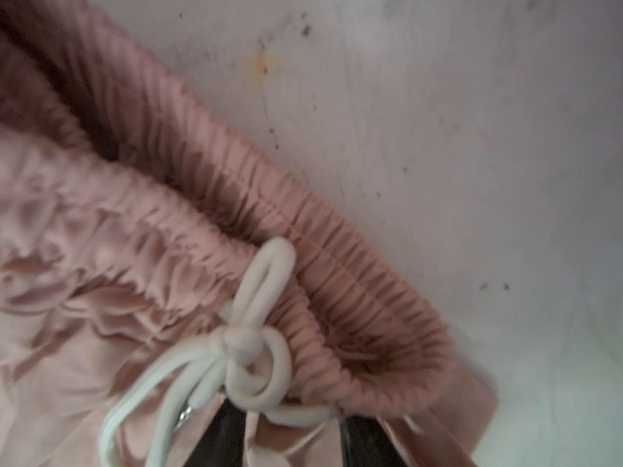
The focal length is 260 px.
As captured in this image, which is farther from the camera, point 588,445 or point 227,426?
point 588,445

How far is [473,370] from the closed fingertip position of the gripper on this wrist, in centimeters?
6.4

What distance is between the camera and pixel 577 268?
80mm

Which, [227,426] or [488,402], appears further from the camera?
[488,402]

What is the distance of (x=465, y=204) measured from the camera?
0.08 meters

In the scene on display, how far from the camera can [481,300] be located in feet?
0.28

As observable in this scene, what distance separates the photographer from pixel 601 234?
0.252 feet

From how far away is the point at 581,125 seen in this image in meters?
0.07

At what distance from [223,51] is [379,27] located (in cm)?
4.8

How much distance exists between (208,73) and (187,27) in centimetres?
1.4

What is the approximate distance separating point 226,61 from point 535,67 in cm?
8.6

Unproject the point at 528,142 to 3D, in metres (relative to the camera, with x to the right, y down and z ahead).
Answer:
(0.058, -0.023, 0.076)

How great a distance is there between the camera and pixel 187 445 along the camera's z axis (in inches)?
3.43

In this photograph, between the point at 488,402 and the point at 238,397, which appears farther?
the point at 488,402

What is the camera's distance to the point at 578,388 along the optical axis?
8.6 cm

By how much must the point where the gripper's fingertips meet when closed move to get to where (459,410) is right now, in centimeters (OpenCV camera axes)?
(5.9, 0.3, 0.1)

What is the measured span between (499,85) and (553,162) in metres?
0.02

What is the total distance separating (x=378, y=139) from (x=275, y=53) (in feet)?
0.13

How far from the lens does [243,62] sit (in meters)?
0.09

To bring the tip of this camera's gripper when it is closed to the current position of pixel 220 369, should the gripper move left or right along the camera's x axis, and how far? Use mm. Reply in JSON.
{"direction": "left", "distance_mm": 20}

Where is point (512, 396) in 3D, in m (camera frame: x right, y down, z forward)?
(0.067, 0.052, 0.091)

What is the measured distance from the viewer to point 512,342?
0.09 meters

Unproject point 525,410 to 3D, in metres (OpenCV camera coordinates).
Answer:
(0.072, 0.056, 0.091)
